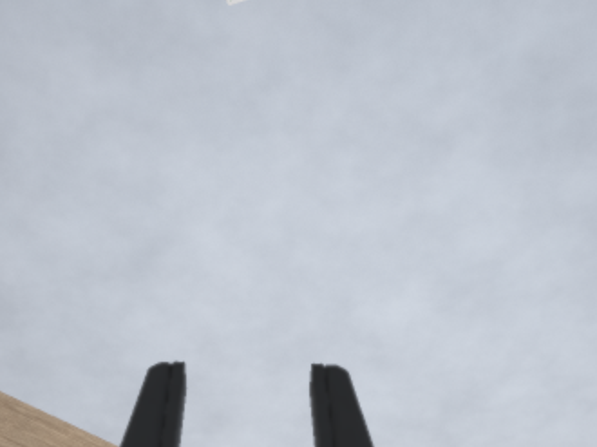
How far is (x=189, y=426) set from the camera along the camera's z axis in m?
0.576

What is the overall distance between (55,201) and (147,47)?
0.133 metres

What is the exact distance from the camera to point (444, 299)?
0.513 m

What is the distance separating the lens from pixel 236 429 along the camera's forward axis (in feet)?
1.911

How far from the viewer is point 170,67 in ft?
1.285

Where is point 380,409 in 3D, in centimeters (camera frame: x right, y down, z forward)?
(7.1, 16.5, 58.0)

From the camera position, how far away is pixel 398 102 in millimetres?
418

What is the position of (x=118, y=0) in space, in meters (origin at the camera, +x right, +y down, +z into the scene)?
(-0.107, -0.132, 0.367)

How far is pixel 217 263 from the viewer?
0.478 m

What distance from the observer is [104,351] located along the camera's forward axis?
0.519 meters

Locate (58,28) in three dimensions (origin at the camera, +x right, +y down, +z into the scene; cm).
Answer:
(-14.5, -11.8, 37.2)

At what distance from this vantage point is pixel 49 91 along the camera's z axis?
1.289 ft

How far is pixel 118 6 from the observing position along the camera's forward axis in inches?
14.50
